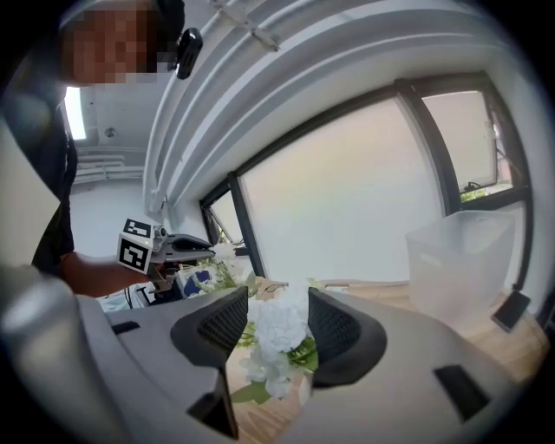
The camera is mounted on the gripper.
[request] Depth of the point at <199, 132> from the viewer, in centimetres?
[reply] The camera is 84.7 cm from the point at <199, 132>.
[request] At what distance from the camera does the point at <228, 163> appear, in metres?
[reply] 1.128 m, roughly.
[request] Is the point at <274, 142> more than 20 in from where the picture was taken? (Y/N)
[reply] Y
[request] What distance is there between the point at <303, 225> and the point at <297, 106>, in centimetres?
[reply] Estimated: 84.0 cm.
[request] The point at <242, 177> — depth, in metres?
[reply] 1.334 m.
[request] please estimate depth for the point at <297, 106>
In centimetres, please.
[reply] 63.6 cm.
